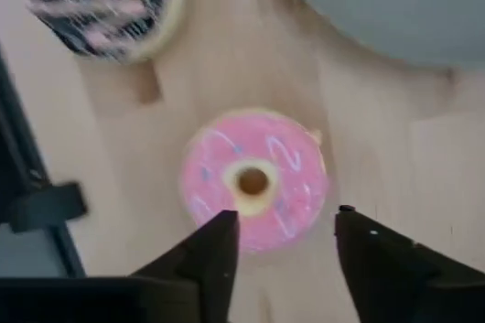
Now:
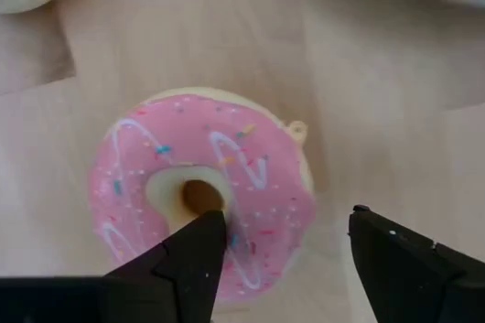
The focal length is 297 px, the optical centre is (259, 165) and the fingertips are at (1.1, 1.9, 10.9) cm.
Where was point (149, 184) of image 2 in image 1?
[226, 171]
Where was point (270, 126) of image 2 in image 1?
[303, 133]
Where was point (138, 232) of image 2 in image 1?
[217, 202]
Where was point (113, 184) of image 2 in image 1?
[202, 171]
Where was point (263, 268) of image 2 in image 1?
[297, 224]
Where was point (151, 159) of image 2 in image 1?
[229, 155]
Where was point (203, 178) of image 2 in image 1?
[259, 166]
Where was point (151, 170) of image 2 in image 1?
[229, 162]
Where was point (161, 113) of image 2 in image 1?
[236, 126]
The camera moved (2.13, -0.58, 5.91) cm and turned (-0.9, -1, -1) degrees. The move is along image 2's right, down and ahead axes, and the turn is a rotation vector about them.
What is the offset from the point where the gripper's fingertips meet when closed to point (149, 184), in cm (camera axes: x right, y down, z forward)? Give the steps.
Match in image 1: (226, 171)
Lens distortion: small
Corrected for the turn = (226, 171) rotated by (0.9, 1, 1) degrees = (231, 166)
Parallax in x = 231 - 149 = 82 px
Pixels from centre = 231 - 259 = -28 px
Depth = (focal length × move right - pixels from centre × move ahead) / parallax = (297 × 2.13 - (-28) × 5.91) / 82 = (632.61 - (-165.48)) / 82 = 798.09 / 82 = 9.7 cm
Right of the camera = (x - centre x) × depth / focal length = (149 - 259) × 9.7 / 297 = -3.6 cm
Down from the camera = (y - centre y) × depth / focal length = (184 - 165) × 9.7 / 297 = 0.6 cm
From the fingertips = (right, down, depth) - fingertips = (-3.6, 0.6, 9.7) - (1.1, 1.9, 10.9) = (-4.7, -1.3, -1.2) cm
Would the fingertips close on that exact spot? maybe
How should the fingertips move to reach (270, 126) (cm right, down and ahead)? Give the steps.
Match in image 1: (303, 133)
Lens distortion: small
Corrected for the turn = (303, 133) rotated by (0.9, 1, 1) degrees = (309, 129)
Parallax in x = 309 - 270 = 39 px
Pixels from centre = 309 - 259 = 50 px
Depth = (focal length × move right - pixels from centre × move ahead) / parallax = (297 × 2.13 - 50 × 5.91) / 39 = (632.61 - 295.5) / 39 = 337.11 / 39 = 8.6 cm
Right of the camera = (x - centre x) × depth / focal length = (270 - 259) × 8.6 / 297 = 0.3 cm
Down from the camera = (y - centre y) × depth / focal length = (126 - 165) × 8.6 / 297 = -1.1 cm
From the fingertips = (right, down, depth) - fingertips = (0.3, -1.1, 8.6) - (1.1, 1.9, 10.9) = (-0.8, -3.0, -2.3) cm
Would the fingertips close on that exact spot? no
